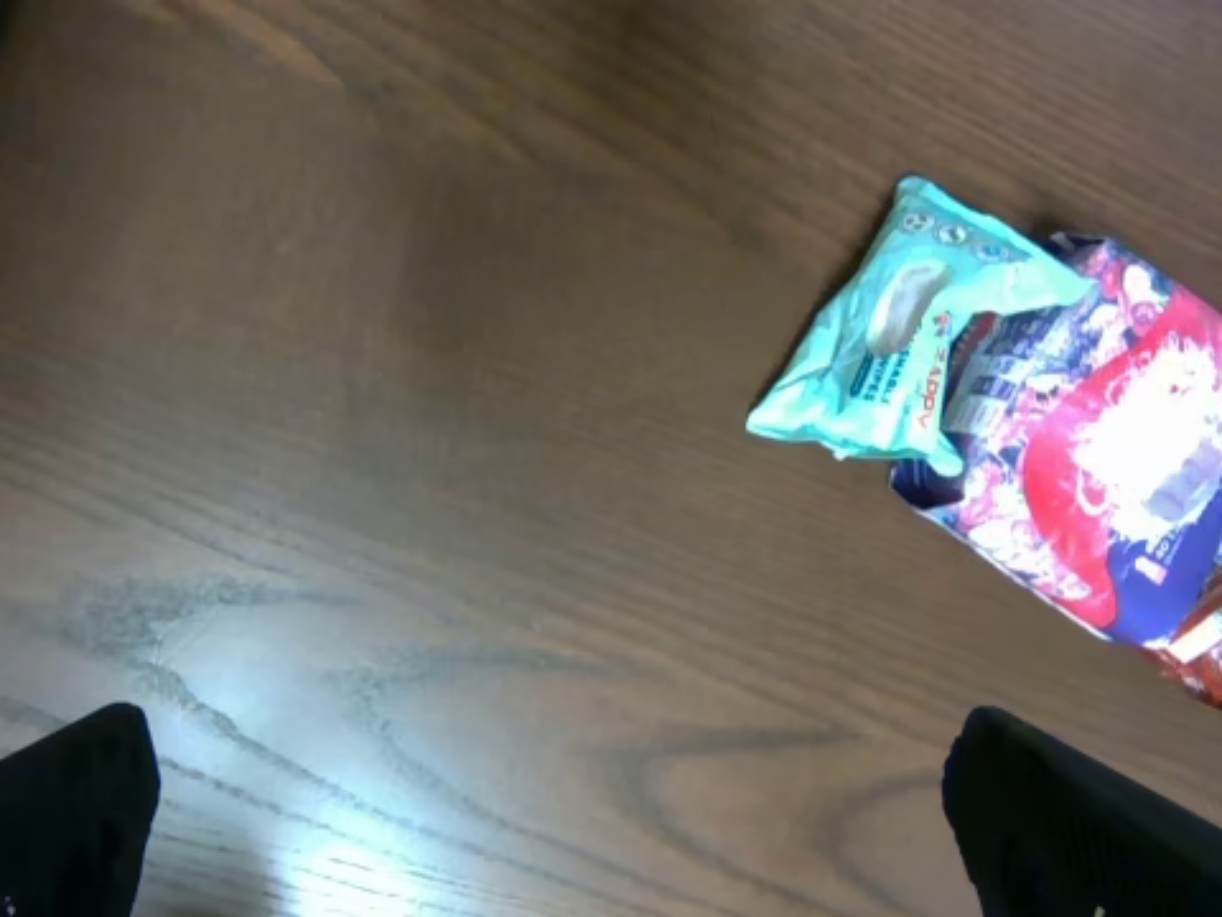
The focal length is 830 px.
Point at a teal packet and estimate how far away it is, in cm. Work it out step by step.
Location: (854, 398)
Edge pixels: (853, 455), (1001, 224)
Size in pixels = sqrt((1001 - 853)**2 + (455 - 224)**2) = 274 px
Real size ~ 10.7 cm
Distance from the camera = focal length * real size / size in pixels = 830 * 10.7 / 274 = 32.4 cm
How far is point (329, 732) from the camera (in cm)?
31.8
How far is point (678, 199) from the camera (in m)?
0.337
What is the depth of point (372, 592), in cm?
31.9
